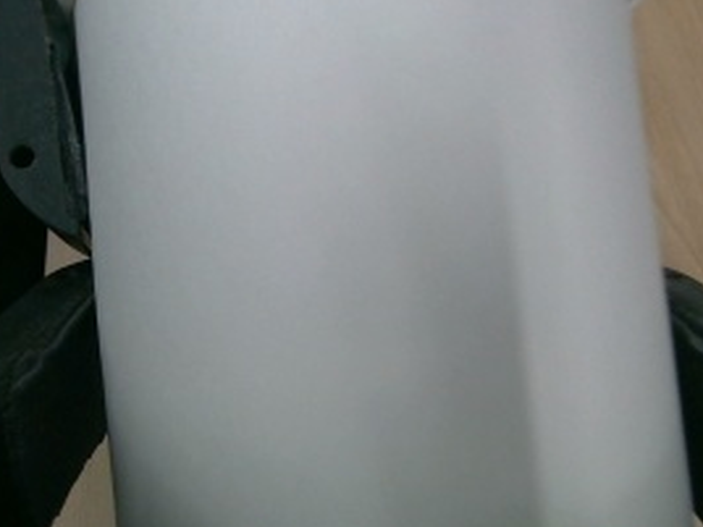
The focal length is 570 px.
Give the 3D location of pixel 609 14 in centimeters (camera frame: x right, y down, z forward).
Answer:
(2.7, -2.7, 6.2)

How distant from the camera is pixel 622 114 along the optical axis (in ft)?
0.21

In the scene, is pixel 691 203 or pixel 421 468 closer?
pixel 421 468

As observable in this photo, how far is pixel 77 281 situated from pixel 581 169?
0.07m

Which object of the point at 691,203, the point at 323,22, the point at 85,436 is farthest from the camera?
the point at 691,203

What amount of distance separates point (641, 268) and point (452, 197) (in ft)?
0.08

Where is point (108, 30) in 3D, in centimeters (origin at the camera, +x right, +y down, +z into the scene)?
(-2.9, -2.8, 6.5)

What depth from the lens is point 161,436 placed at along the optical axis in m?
0.06

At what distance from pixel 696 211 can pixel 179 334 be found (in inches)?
9.71

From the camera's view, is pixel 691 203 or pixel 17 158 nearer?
pixel 17 158

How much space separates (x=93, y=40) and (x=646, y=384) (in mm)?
75

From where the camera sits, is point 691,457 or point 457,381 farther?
point 691,457

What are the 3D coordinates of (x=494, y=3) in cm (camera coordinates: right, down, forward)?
(1.3, -2.4, 5.3)

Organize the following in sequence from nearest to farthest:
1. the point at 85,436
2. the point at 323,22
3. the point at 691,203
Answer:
1. the point at 323,22
2. the point at 85,436
3. the point at 691,203

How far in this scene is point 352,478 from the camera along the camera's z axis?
0.181 ft

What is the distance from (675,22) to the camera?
0.930 feet

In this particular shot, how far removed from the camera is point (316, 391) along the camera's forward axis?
0.06 metres

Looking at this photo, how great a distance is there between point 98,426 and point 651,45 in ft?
0.97

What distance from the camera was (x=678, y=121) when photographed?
0.26 metres

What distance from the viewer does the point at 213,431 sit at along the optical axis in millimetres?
57

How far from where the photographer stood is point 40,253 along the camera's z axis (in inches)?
9.94

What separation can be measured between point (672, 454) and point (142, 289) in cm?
6.1

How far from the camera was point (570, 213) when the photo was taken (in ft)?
0.19
